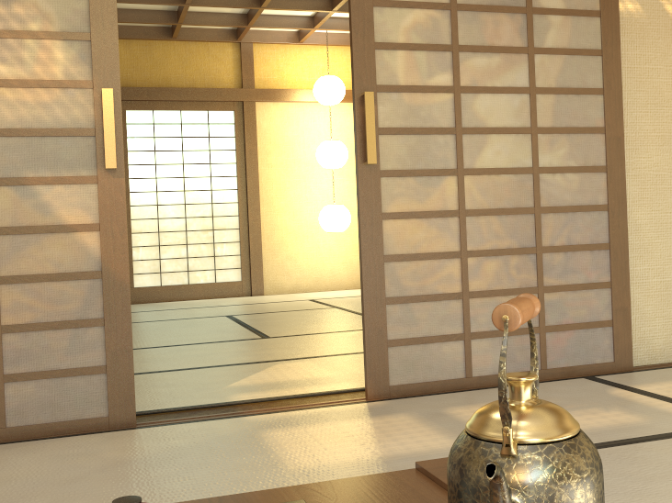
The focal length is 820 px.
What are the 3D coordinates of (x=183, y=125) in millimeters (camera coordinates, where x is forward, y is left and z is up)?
(9150, 1702, 1413)

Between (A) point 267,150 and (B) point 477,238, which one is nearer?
(B) point 477,238

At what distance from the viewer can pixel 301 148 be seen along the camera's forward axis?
31.2 feet

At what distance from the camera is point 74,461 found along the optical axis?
2704 millimetres

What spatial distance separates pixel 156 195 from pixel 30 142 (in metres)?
6.08

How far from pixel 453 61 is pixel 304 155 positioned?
609 cm

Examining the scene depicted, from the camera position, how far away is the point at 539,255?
3.65 m

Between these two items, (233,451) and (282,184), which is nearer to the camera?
(233,451)

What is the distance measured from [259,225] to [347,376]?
5.52 meters

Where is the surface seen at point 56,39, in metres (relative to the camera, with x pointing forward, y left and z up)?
(3.07, 1.04, 0.79)

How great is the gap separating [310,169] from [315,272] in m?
1.21

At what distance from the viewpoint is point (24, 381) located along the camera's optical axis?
3.06 meters

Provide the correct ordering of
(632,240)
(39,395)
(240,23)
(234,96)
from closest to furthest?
(39,395), (632,240), (240,23), (234,96)

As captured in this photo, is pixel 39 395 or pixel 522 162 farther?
pixel 522 162

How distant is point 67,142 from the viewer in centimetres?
309

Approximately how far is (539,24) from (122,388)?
2378mm

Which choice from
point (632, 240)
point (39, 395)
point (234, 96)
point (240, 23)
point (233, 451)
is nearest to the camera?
point (233, 451)

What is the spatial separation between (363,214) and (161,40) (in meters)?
6.39

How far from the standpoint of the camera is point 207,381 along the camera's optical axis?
13.3ft

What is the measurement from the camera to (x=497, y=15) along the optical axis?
3585 mm

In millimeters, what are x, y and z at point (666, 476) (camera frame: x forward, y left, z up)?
(2222, -910, -621)

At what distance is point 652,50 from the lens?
12.9 ft

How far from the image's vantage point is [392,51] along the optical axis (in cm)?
345
